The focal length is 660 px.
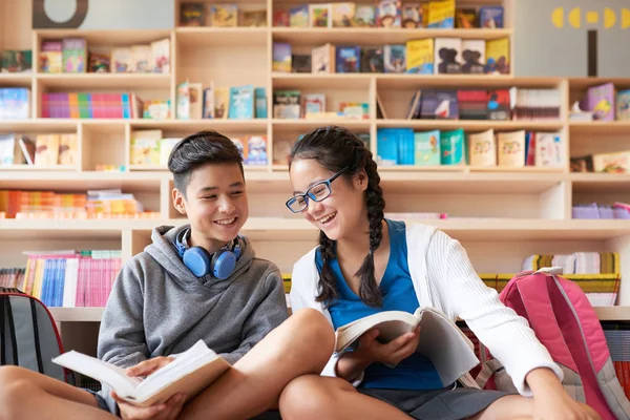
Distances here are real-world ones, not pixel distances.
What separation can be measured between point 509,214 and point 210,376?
135 inches

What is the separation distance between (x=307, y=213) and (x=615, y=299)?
2.63 metres

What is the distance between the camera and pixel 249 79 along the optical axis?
14.0 ft

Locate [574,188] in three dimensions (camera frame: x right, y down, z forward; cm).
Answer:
(162, -13, 412)

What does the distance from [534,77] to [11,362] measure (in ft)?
11.1

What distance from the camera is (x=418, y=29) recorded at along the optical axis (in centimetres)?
404

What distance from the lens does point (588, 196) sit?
418 cm

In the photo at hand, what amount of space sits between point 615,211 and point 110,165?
10.2ft

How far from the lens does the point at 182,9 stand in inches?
166

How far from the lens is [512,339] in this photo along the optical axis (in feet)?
3.98

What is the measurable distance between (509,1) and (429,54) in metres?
0.60

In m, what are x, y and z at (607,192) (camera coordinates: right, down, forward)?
(1.84, -0.11, 4.18)

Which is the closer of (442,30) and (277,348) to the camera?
(277,348)

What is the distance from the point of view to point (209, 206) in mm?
1538

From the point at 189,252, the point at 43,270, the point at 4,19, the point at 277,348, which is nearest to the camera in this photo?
the point at 277,348

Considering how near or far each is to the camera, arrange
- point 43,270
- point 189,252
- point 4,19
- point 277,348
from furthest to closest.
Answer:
point 4,19 → point 43,270 → point 189,252 → point 277,348

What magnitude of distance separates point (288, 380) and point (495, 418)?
14.8 inches

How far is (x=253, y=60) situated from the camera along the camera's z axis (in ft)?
14.0

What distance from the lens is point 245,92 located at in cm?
411

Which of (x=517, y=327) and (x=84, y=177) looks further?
(x=84, y=177)

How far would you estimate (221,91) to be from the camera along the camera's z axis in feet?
13.5

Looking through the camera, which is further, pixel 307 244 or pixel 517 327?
pixel 307 244

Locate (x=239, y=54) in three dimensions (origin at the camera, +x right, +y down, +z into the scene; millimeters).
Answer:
(-486, -1009, 4281)
